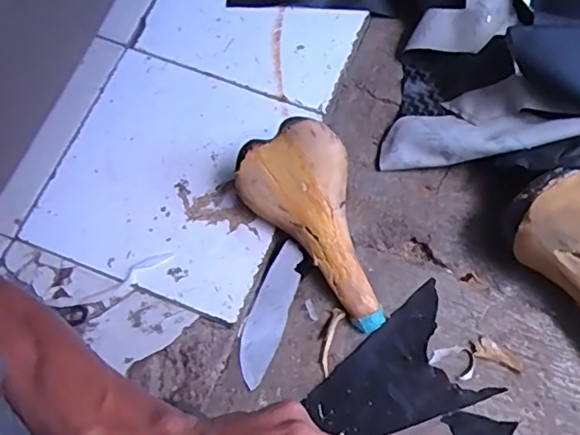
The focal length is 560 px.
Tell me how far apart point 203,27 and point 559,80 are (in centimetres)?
46.8

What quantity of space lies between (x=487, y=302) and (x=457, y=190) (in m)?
0.144

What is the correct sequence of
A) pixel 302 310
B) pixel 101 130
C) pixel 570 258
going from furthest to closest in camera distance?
1. pixel 101 130
2. pixel 302 310
3. pixel 570 258

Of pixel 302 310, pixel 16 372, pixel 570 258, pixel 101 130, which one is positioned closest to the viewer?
pixel 16 372

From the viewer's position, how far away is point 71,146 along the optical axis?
0.720 meters

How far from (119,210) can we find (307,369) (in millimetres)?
301

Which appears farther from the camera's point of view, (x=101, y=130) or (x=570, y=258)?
(x=101, y=130)

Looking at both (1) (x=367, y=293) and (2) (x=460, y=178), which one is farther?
(2) (x=460, y=178)

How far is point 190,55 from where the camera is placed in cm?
76.0

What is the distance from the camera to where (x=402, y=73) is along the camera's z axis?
76.9 cm

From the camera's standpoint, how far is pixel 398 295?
0.665 meters

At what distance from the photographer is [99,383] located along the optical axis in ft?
1.061

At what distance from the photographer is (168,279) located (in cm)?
67.1

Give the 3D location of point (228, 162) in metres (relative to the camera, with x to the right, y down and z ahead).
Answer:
(-0.078, -0.071, 0.713)

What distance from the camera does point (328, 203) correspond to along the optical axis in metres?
0.639

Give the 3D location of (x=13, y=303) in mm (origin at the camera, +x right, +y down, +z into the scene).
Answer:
(-178, 56, 366)

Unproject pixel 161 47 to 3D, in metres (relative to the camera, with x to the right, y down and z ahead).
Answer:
(-0.176, -0.233, 0.764)

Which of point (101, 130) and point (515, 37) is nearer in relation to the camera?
point (515, 37)

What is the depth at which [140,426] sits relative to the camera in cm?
30.5

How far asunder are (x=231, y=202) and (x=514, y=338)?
0.373 meters

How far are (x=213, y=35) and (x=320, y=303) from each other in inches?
15.81

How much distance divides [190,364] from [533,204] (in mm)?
424

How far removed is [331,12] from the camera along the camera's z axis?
0.784 metres
